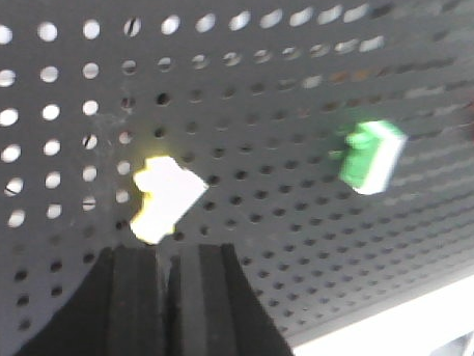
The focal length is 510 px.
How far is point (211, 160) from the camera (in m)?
0.250
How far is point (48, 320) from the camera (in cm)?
25.4
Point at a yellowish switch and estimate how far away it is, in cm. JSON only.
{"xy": [170, 188], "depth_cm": 23.1}
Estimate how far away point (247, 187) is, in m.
0.270
